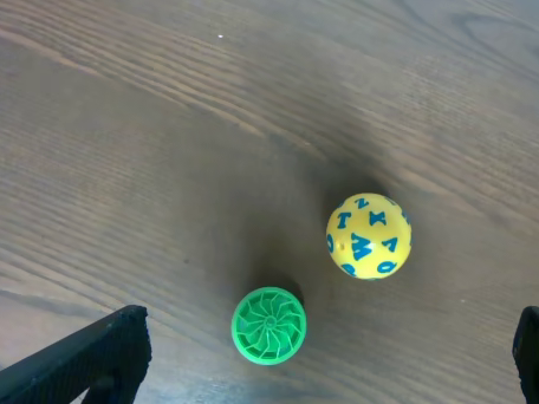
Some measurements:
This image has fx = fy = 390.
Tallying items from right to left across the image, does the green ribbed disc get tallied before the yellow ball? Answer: no
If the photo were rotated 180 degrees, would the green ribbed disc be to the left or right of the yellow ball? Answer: right
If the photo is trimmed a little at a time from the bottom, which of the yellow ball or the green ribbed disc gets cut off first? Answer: the green ribbed disc
